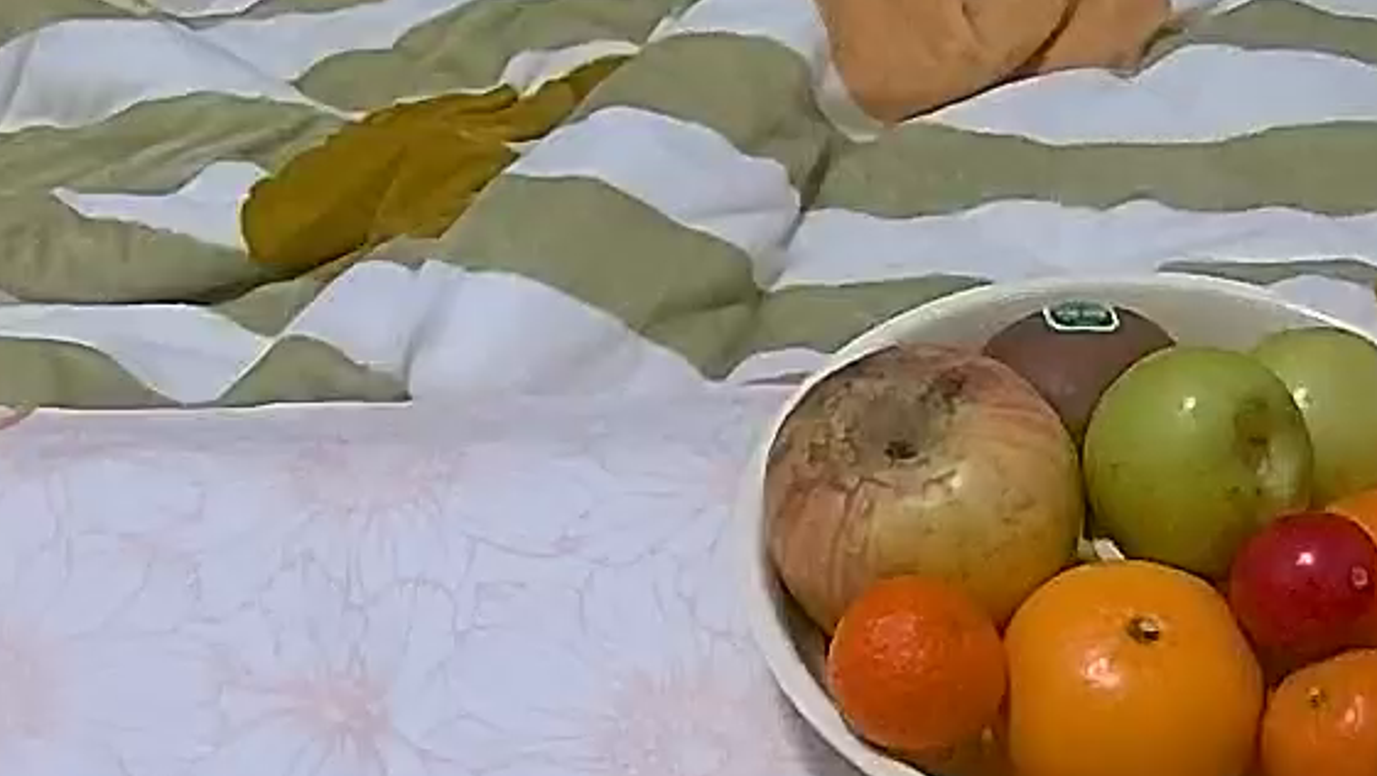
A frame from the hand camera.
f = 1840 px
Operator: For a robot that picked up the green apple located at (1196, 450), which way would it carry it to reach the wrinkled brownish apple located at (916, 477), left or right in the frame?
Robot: left
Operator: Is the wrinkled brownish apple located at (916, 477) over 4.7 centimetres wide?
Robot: Yes.
